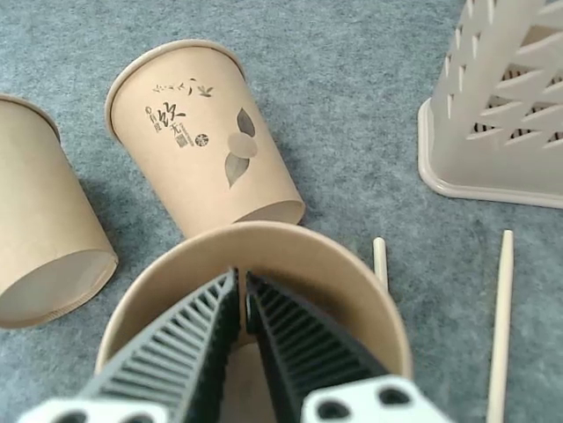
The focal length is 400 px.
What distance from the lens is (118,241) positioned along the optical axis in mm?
215

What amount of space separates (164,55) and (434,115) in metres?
0.144

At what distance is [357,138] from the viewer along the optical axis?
240 mm

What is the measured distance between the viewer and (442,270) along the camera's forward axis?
19.7cm

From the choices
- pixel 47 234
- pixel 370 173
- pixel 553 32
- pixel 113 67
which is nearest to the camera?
pixel 553 32

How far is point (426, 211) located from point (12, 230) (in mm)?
191

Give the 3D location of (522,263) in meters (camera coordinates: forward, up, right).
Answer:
(0.197, -0.025, 0.119)

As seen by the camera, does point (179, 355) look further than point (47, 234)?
No

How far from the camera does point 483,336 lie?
182 millimetres

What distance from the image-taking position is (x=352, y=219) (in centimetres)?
21.4

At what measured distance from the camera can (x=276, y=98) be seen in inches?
10.20

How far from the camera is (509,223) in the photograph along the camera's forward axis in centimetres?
20.8

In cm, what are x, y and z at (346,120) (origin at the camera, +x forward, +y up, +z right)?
(24.7, 5.7, 4.1)

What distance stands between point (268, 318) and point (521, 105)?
0.437ft

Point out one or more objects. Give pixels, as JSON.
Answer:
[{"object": "upright paper cup", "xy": [344, 282]}]

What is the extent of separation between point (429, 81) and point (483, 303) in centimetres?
14.5

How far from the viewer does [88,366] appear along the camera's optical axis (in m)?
0.185

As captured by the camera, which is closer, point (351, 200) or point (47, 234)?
point (47, 234)
